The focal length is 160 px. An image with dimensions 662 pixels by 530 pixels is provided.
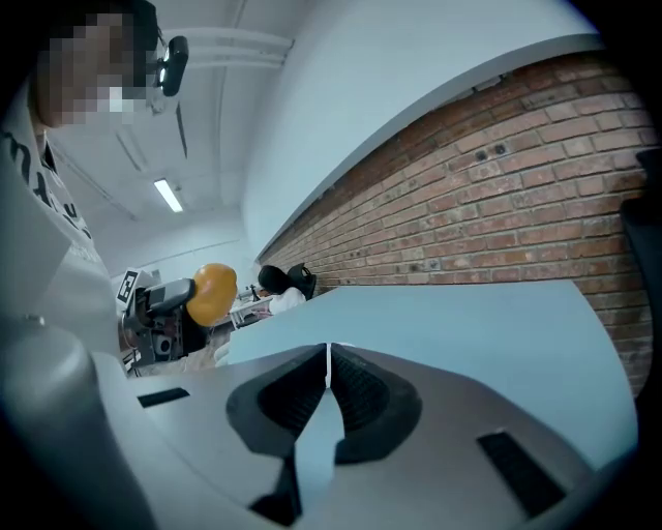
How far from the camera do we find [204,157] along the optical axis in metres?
1.921

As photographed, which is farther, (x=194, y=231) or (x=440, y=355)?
(x=194, y=231)

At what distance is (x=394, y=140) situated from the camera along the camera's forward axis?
1.821 feet

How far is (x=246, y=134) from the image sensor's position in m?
1.775

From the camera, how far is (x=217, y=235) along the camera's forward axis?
11.774 ft

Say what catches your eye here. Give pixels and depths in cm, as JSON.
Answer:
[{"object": "potato", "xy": [212, 293], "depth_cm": 18.5}]

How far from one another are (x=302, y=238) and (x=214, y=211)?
12.136 feet

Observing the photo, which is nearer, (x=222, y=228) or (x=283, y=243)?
(x=283, y=243)

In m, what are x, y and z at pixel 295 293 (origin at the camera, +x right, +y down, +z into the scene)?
(-0.261, 0.196, 1.177)

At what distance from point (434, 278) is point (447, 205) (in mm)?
309

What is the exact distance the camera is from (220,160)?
2.093 metres

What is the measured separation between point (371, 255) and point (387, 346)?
59.5 centimetres

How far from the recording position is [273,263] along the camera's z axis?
2779 millimetres

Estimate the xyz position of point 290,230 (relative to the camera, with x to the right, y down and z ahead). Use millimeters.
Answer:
(-452, -435, 1748)

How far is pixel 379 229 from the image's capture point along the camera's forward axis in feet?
2.586

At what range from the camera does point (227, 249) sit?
3703 mm

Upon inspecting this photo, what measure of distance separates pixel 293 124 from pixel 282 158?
310 millimetres

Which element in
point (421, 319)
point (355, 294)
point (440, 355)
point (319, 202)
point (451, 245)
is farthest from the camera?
point (319, 202)
